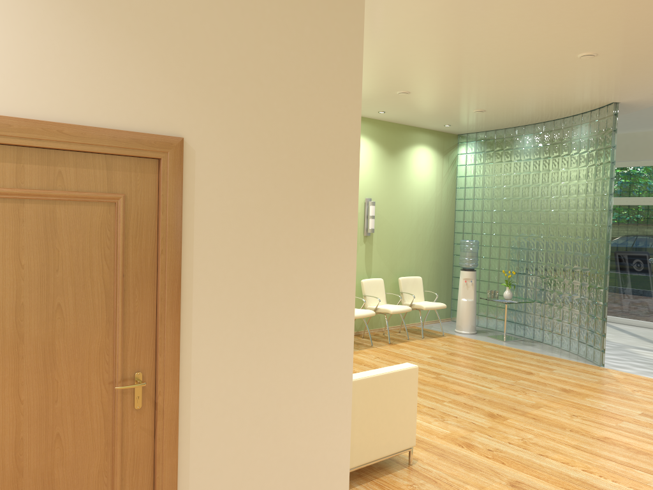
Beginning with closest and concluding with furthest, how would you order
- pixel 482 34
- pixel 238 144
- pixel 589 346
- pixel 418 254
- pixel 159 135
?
pixel 159 135 → pixel 238 144 → pixel 482 34 → pixel 589 346 → pixel 418 254

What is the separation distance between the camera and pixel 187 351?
2.48m

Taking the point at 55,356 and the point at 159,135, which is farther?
the point at 159,135

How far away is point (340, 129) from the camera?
2.97 m

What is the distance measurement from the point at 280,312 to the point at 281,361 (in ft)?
0.80

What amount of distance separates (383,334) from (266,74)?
6713mm

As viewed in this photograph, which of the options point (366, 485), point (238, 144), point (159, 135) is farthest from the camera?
point (366, 485)

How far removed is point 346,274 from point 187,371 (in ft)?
3.27

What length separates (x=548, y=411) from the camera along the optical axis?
546 centimetres

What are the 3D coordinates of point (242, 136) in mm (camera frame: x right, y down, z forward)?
(-388, -496, 2597)

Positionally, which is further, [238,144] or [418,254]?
[418,254]

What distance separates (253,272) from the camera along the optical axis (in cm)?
268

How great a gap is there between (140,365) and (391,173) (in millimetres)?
7156

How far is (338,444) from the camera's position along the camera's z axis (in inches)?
122

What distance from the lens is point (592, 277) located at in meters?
7.51

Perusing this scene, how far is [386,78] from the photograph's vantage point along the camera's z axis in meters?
6.21

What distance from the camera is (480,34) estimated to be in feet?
15.4

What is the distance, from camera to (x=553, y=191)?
331 inches

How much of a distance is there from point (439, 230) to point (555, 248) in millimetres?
2117

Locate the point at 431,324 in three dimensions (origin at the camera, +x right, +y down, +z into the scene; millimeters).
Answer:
(1828, 1383, 9854)

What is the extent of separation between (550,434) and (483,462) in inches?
37.3

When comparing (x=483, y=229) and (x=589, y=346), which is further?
(x=483, y=229)

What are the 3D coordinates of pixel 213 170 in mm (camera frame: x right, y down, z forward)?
(-501, -330, 2515)
